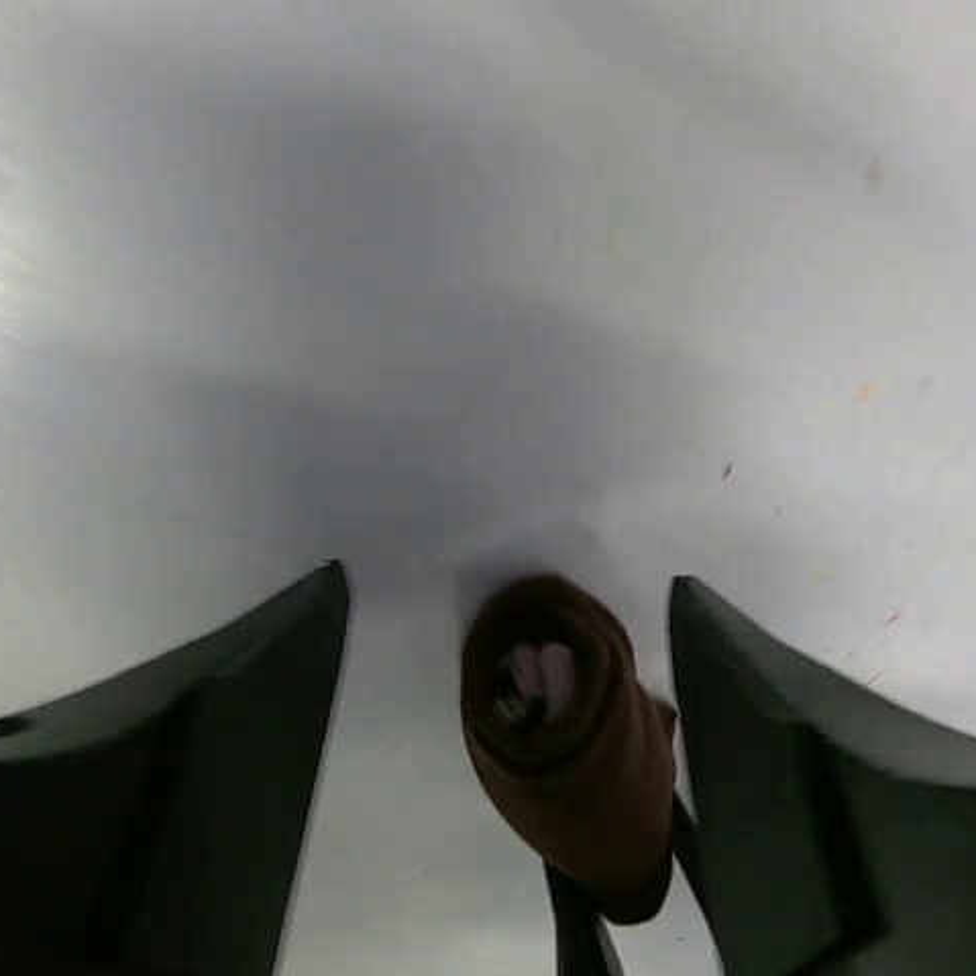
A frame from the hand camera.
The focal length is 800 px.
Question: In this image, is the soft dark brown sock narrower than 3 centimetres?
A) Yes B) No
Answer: B

